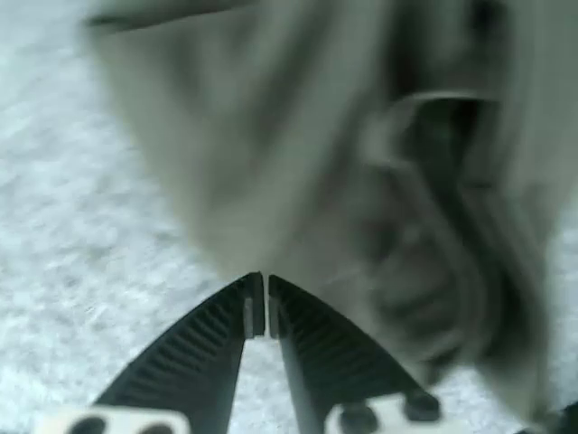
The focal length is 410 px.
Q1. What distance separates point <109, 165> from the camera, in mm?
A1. Approximately 145 millimeters.

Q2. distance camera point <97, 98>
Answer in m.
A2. I'd say 0.133 meters.

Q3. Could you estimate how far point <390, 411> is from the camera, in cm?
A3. Somewhere near 7.5 centimeters.

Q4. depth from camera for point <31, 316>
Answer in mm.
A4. About 188 millimeters from the camera.

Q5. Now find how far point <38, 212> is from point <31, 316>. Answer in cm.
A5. The distance is about 6.2 centimeters.

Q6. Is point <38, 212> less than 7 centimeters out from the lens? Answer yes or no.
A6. No.

